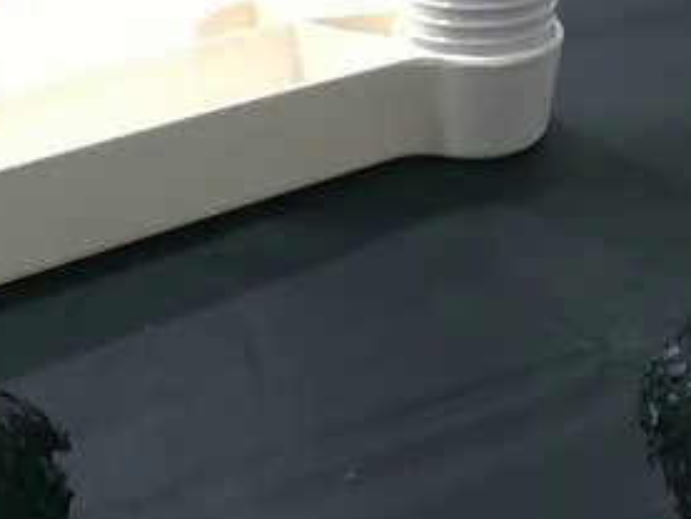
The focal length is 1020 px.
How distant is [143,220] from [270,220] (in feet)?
0.128

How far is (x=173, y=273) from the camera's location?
0.280 meters

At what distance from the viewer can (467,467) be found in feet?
0.707

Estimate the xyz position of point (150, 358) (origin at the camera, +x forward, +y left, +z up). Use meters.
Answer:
(0.249, 0.048, -0.024)

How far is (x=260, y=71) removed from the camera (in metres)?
0.329

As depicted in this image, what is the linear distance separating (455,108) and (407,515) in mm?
147

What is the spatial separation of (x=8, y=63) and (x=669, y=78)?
240 mm

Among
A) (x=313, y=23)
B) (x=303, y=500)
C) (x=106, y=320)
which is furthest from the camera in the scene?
(x=313, y=23)

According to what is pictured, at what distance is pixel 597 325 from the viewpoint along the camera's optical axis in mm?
254

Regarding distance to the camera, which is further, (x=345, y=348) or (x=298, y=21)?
(x=298, y=21)

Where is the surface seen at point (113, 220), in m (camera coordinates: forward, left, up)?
(0.278, 0.064, 0.011)

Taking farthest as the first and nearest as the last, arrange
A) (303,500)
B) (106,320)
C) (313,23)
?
1. (313,23)
2. (106,320)
3. (303,500)

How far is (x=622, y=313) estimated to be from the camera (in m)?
0.258

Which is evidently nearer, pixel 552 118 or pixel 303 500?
pixel 303 500

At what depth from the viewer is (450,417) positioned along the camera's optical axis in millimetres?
228

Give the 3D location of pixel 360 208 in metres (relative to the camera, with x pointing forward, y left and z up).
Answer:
(0.307, -0.004, 0.015)

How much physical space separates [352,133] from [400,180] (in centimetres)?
2.3

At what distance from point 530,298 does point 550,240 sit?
0.029m

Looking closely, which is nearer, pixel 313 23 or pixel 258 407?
pixel 258 407

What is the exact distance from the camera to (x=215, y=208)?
11.54 inches

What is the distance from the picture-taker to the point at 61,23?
0.396 meters

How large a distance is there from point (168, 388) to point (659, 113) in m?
0.207

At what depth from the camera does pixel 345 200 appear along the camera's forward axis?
310mm
